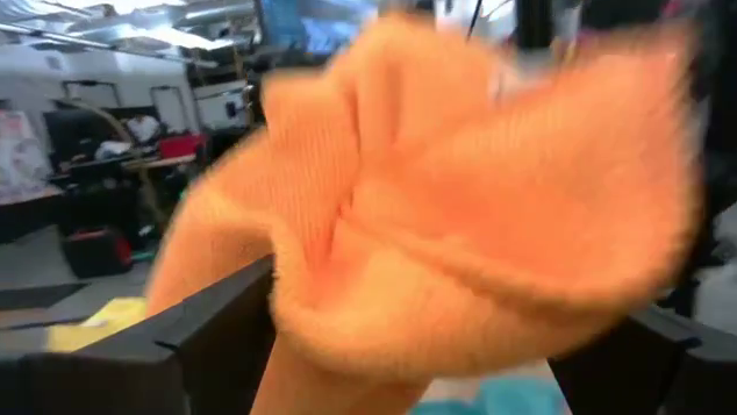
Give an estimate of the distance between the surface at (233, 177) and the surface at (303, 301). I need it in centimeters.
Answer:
A string stretched from the surface at (233, 177) to the surface at (303, 301) would measure 4.6 centimeters.
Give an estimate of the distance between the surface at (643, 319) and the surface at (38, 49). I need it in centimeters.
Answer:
A string stretched from the surface at (643, 319) to the surface at (38, 49) would measure 582.1 centimeters.
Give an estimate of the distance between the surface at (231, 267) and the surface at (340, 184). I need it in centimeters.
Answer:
A string stretched from the surface at (231, 267) to the surface at (340, 184) would measure 3.9 centimeters.
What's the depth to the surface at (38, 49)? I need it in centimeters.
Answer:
Relative to the camera, the surface at (38, 49) sits at a depth of 419.0 centimeters.
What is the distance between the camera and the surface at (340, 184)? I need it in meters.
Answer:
The distance from the camera to the surface at (340, 184) is 0.106 meters.
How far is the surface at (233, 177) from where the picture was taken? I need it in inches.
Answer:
From the lens, the surface at (233, 177) is about 4.4 inches away.
